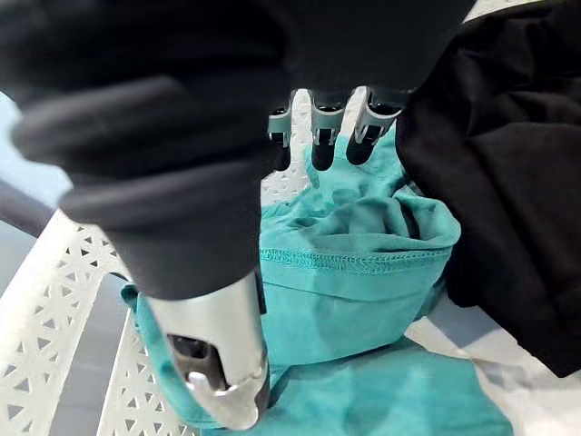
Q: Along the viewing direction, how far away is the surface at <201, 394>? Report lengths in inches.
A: 2.8
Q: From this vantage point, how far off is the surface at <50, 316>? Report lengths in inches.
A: 4.4
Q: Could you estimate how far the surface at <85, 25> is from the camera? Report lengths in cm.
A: 3.8
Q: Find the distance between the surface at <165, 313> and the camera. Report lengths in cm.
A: 6.2
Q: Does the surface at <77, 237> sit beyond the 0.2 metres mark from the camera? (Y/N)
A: N.
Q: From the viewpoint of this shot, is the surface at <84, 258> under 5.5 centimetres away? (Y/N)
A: N.
